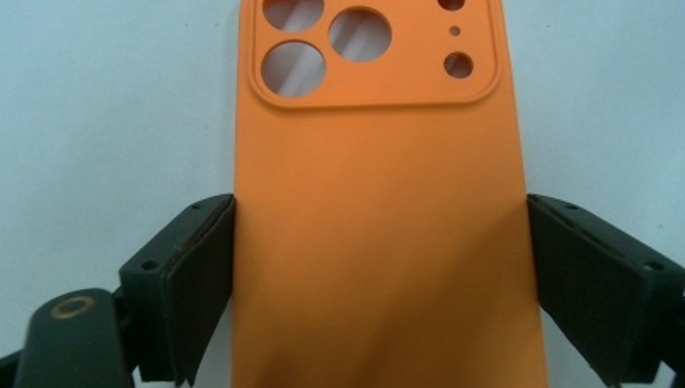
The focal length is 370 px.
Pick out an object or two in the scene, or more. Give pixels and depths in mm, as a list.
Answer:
- orange case (379, 211): 83 mm

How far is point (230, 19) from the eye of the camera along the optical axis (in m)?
0.115

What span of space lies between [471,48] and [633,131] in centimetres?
6.0

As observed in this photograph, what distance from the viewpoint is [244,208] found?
85 mm

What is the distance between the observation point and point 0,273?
103mm

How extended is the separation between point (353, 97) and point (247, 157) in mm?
29

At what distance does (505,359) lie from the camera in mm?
77

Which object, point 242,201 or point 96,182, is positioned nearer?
point 242,201

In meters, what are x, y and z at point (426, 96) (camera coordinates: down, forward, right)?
(-0.023, 0.087, 0.020)

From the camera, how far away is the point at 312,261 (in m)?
0.081

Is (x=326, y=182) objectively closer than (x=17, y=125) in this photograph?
Yes

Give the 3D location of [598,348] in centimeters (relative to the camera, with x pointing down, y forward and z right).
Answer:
(2.8, 6.7, 4.6)

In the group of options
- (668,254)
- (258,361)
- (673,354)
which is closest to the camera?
(673,354)

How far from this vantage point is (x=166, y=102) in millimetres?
111

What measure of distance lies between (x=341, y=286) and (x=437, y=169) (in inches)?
1.34

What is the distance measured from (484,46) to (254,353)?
0.088m

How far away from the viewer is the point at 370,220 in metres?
0.082

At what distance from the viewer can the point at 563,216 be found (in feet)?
0.250
